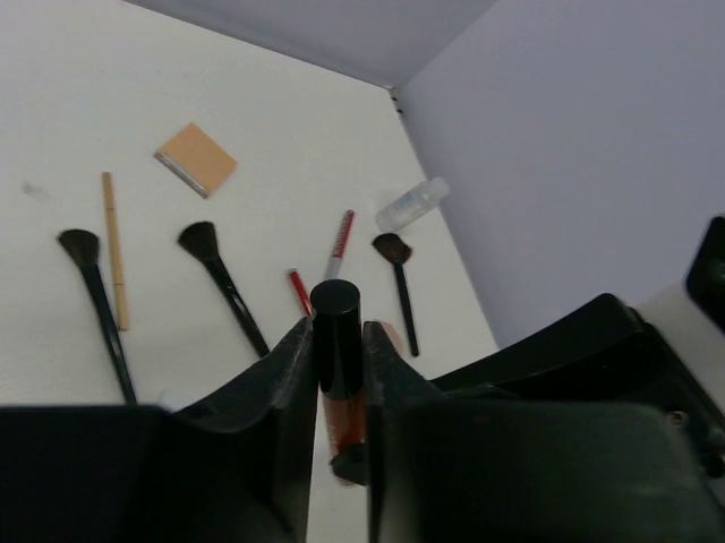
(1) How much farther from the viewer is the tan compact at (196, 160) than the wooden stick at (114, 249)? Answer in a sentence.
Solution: The depth gap between the wooden stick at (114, 249) and the farther tan compact at (196, 160) is 9 centimetres.
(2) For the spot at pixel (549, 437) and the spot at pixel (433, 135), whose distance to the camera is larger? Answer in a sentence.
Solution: Of the two, the spot at pixel (549, 437) and the spot at pixel (433, 135), the farther is the spot at pixel (433, 135).
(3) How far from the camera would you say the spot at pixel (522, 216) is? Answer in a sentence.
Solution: From the viewpoint of this photo, the spot at pixel (522, 216) is 77 centimetres away.
